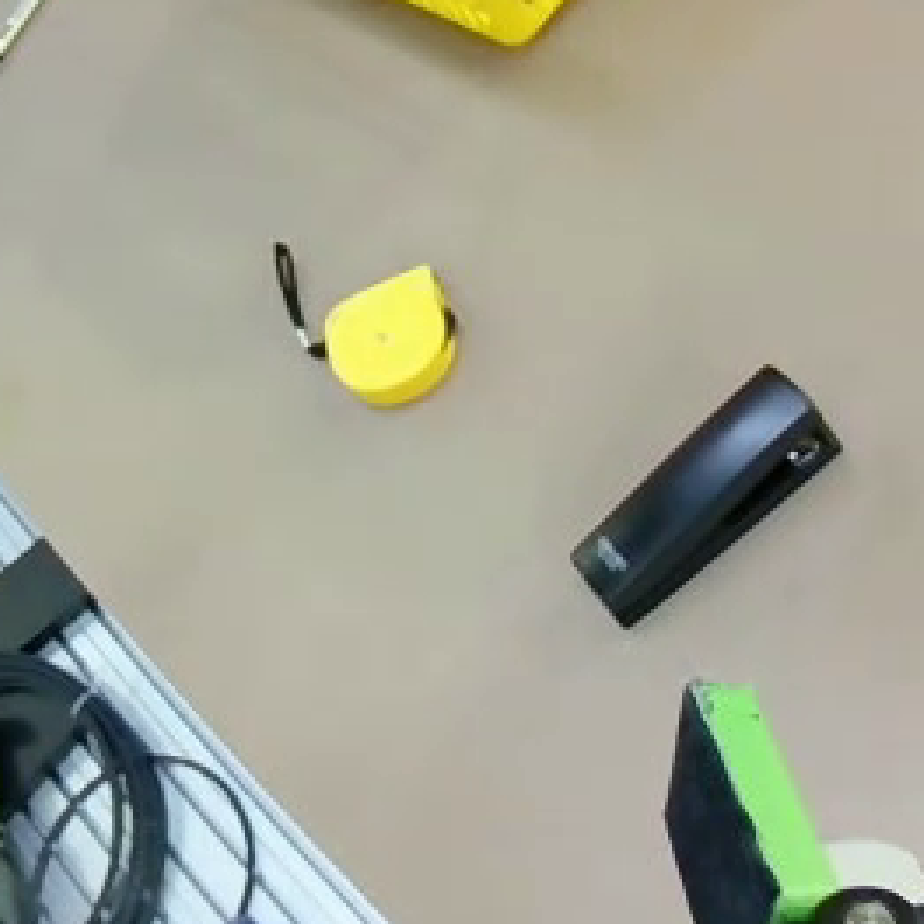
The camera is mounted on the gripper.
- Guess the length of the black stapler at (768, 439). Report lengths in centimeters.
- Around 11.3 cm.
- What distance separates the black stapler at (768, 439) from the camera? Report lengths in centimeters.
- Around 46.5 cm.
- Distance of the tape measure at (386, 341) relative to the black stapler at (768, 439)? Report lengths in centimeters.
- Around 19.3 cm.
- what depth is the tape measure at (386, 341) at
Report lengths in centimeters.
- Around 59.2 cm.
